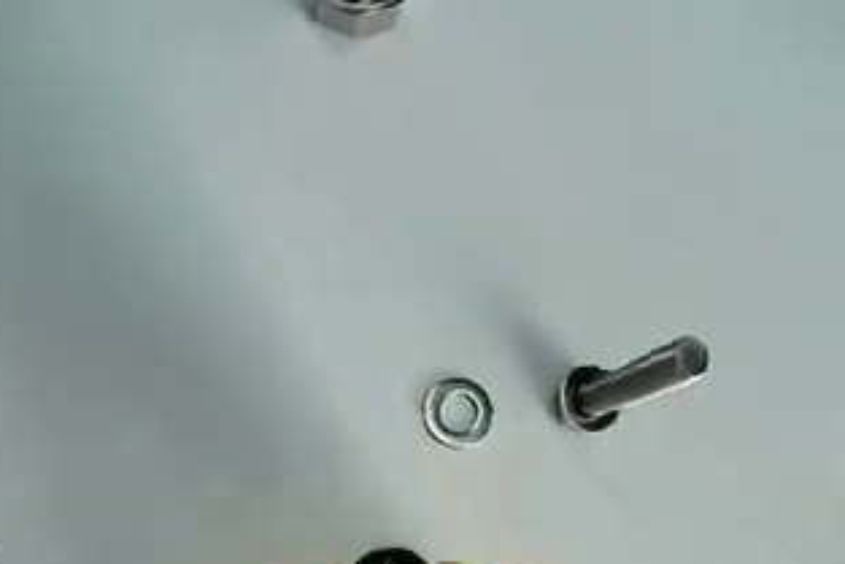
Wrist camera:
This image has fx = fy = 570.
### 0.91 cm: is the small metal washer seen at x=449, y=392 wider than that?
Yep.

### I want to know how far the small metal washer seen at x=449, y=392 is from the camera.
Depth: 16.0 cm.

